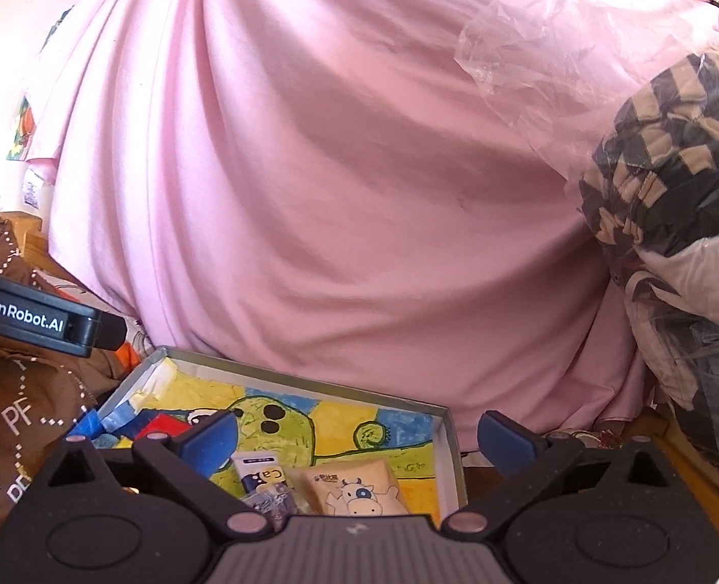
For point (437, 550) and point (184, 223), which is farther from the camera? Point (184, 223).
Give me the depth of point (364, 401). 40.9 centimetres.
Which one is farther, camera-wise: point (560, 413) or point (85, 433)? Point (560, 413).
